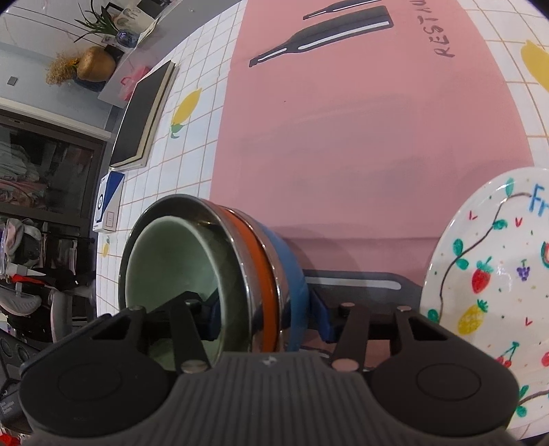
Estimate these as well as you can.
> Next, the distance between the shiny steel bowl @ (202, 209) and the pale green glazed bowl @ (171, 274). (Unit: centimeters) A rough figure will do. Digits only.
6
> More than 8 cm between the camera and the point at (322, 133)?
Yep
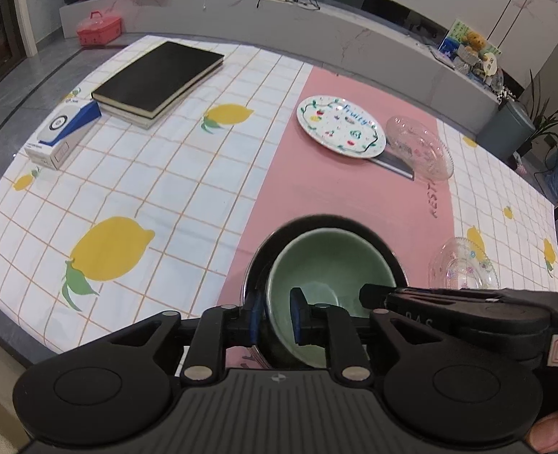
> Next, the distance between the lemon-print cloth @ (139, 177) and the green bowl @ (327, 263). (Unit: centimeters) A rough figure will do. Digits only.
24
> More than 40 cm between the camera and the green bowl @ (327, 263)?
Nope
